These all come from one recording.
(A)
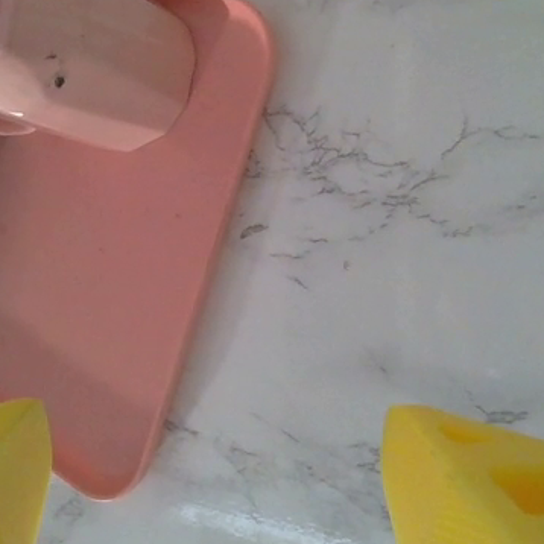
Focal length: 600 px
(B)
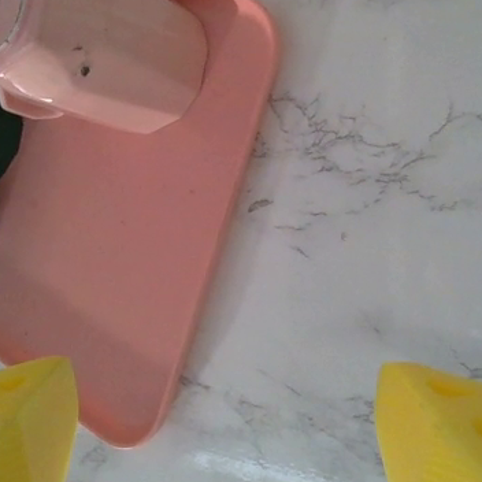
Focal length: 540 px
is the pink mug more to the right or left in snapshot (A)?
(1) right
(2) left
(2) left
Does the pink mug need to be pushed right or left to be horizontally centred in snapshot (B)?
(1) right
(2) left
(1) right
